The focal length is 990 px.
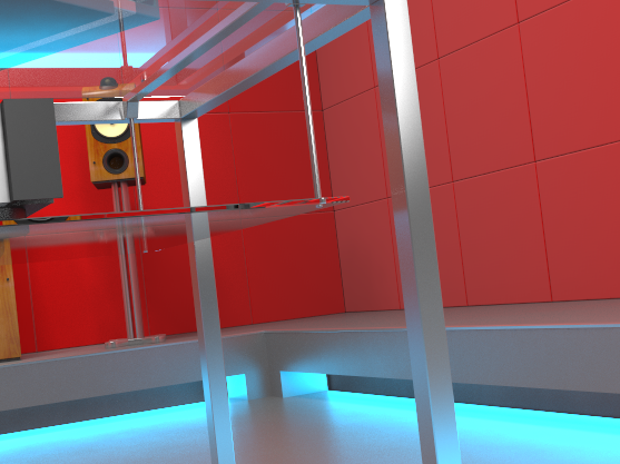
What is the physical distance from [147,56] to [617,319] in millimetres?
1503

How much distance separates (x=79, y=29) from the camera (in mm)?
977

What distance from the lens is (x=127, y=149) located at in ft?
12.5

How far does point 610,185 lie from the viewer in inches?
126

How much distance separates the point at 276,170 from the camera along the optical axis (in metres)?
4.73

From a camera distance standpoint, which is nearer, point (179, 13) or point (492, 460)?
point (179, 13)

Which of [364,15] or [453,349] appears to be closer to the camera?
[364,15]

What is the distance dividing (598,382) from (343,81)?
2.73 metres

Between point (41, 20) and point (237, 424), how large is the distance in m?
2.27

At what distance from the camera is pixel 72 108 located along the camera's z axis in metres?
1.26

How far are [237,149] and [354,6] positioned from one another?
3.76m

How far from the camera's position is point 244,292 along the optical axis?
4590 millimetres

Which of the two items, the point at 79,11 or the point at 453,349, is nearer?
the point at 79,11

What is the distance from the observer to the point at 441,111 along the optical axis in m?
4.00

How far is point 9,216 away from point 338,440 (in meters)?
1.87

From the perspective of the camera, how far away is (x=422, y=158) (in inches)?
34.1

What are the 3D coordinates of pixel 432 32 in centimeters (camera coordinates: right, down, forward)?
(49, -80, 402)

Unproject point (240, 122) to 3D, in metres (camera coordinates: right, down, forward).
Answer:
(-0.33, -0.51, 4.67)

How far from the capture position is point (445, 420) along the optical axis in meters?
0.85

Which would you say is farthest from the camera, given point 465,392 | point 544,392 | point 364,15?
point 465,392

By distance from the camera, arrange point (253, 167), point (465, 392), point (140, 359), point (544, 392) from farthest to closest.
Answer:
point (253, 167) → point (140, 359) → point (465, 392) → point (544, 392)

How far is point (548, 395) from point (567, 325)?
44 centimetres

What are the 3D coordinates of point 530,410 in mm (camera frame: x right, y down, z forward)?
(602, 487, 2702)
